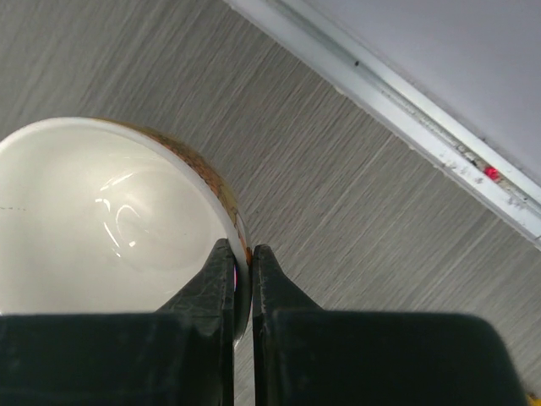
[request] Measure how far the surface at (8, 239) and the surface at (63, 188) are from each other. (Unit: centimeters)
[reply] Straight line: 3.1 centimetres.
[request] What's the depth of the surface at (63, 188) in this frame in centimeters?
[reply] Estimated at 15.6 centimetres.
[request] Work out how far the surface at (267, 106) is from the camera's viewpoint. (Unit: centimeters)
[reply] I'd estimate 24.6 centimetres.
